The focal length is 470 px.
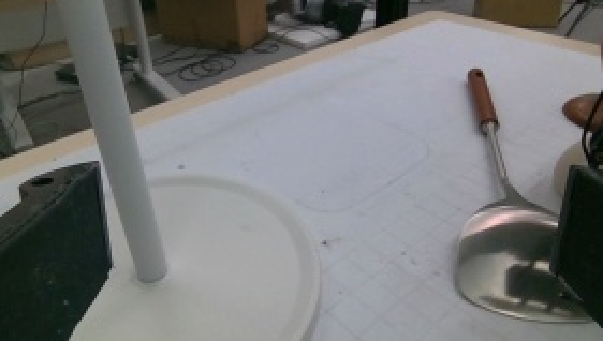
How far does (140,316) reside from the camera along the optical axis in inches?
10.22

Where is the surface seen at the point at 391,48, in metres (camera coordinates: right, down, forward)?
(0.122, -0.166, 0.631)

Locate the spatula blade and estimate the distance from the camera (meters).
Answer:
(516,258), 0.305 meters

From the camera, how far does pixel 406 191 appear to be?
368mm

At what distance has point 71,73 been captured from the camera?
214.0 centimetres

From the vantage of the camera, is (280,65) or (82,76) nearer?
(82,76)

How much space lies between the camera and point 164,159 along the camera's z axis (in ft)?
1.357

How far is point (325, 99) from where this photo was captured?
50.7cm

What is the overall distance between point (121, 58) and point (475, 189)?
7.377 feet

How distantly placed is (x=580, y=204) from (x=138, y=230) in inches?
8.78

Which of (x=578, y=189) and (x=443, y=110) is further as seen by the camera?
(x=443, y=110)

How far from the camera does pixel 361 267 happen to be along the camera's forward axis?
304mm

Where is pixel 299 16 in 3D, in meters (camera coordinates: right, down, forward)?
(-0.014, -0.890, 2.653)

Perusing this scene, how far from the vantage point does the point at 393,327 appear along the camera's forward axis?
26.6 cm

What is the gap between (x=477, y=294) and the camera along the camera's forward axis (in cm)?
28.4

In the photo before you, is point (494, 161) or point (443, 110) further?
point (443, 110)

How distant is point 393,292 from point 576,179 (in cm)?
21.0

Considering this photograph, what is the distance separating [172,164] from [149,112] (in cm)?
11.4
